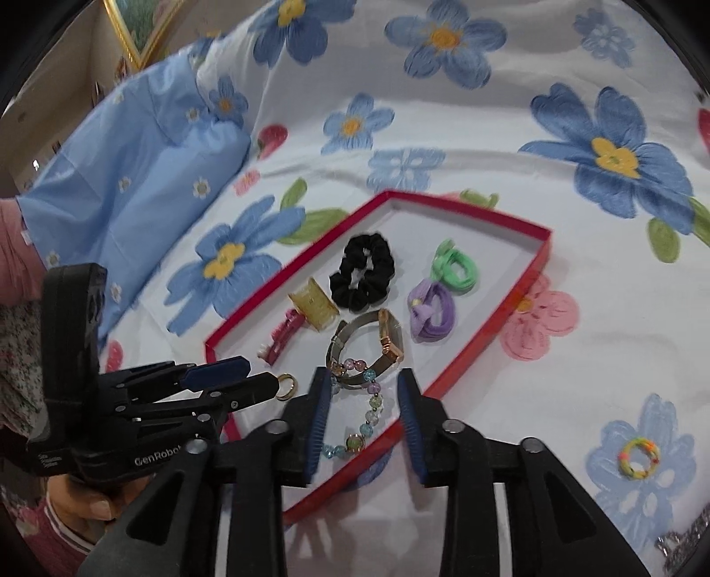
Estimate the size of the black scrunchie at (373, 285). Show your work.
Physical size ≈ 7.8 cm
Edges: (346, 308), (383, 238)
Size in pixels = sqrt((383 - 346)^2 + (308 - 238)^2) = 79 px
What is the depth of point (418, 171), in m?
0.33
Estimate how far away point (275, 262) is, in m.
0.34
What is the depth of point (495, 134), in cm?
29.8
